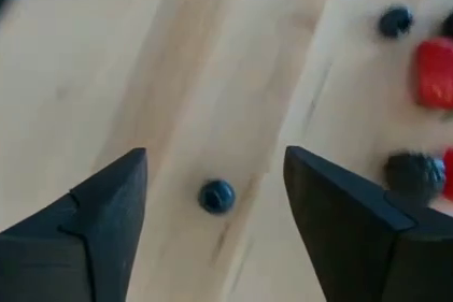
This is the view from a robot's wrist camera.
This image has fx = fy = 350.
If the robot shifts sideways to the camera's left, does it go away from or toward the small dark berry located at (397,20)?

away from

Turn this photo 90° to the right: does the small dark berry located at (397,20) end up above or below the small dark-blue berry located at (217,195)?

below

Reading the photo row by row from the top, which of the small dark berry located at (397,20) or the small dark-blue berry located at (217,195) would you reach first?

the small dark berry

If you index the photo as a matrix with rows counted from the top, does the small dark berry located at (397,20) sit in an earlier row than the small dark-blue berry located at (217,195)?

yes

